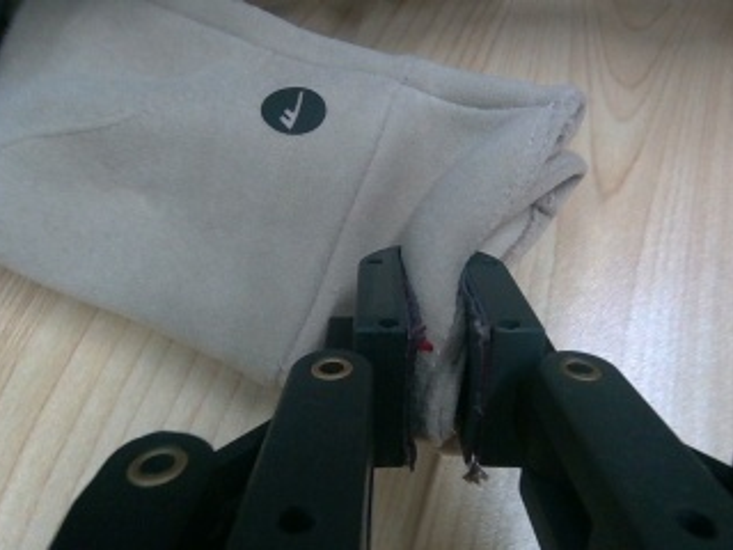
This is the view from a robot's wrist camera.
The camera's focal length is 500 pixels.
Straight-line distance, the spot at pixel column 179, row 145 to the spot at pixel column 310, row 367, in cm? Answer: 8.4
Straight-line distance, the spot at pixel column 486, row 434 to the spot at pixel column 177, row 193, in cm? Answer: 9.4
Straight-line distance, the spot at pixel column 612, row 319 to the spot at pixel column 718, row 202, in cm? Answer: 5.1
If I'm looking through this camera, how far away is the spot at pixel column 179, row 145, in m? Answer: 0.130
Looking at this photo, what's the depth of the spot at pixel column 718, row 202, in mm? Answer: 136
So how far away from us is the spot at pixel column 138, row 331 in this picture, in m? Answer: 0.115
